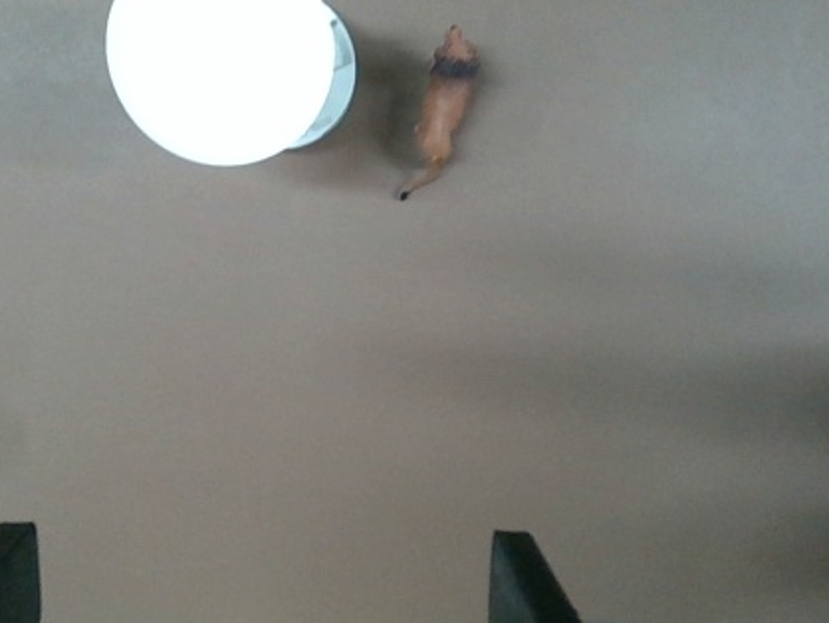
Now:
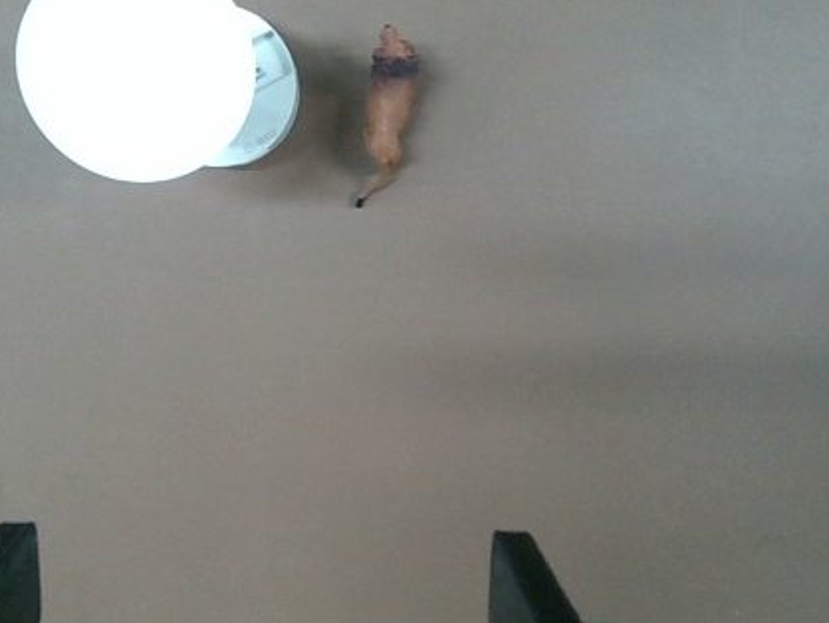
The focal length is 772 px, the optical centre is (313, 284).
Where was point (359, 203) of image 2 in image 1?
[403, 196]
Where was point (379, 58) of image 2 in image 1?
[442, 58]
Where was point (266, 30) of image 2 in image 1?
[332, 19]
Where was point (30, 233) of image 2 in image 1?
[78, 195]
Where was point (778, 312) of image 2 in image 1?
[798, 338]
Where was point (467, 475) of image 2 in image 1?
[481, 467]
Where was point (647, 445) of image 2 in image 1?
[658, 454]
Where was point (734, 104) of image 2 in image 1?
[779, 132]
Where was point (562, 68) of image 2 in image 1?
[615, 81]
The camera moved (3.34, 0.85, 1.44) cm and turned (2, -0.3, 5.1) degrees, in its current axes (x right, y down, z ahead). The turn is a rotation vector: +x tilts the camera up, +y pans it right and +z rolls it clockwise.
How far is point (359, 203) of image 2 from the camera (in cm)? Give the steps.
Same point in image 1: (403, 196)
Lens distortion: small
With the camera's turn undone = (403, 196) rotated by (-2, 0.3, -5.1) degrees = (400, 215)
Disparity in x = 400 - 359 = 41 px
Pixels from centre = 400 - 313 = 87 px
Depth = (focal length * move right - pixels from centre * move ahead) / disparity = (772 * 3.34 - 87 * 1.44) / 41 = (2578.48 - 125.28) / 41 = 2453.2 / 41 = 59.8 cm
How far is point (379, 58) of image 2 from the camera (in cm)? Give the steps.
Same point in image 1: (442, 58)
Lens distortion: small
With the camera's turn undone = (442, 58) rotated by (-2, 0.3, -5.1) degrees = (426, 76)
Disparity in x = 426 - 379 = 47 px
Pixels from centre = 426 - 313 = 113 px
Depth = (focal length * move right - pixels from centre * move ahead) / disparity = (772 * 3.34 - 113 * 1.44) / 47 = (2578.48 - 162.72) / 47 = 2415.76 / 47 = 51.4 cm
